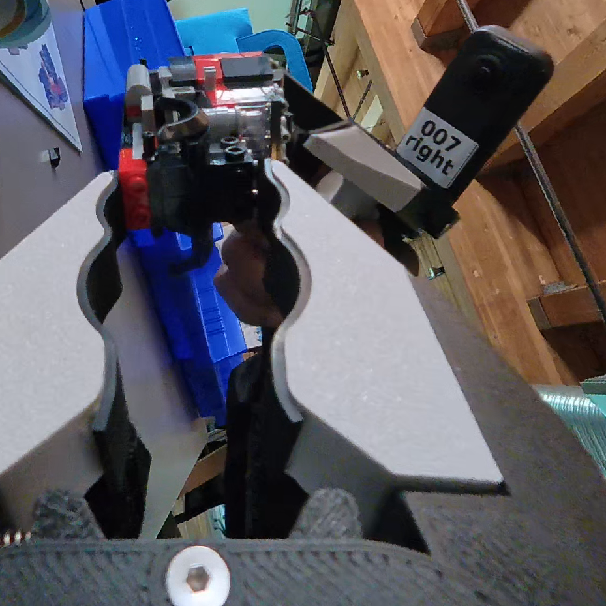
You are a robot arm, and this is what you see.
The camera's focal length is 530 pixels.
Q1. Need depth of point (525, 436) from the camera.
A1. 78mm

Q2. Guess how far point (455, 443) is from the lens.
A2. 76mm

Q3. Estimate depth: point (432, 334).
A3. 90mm

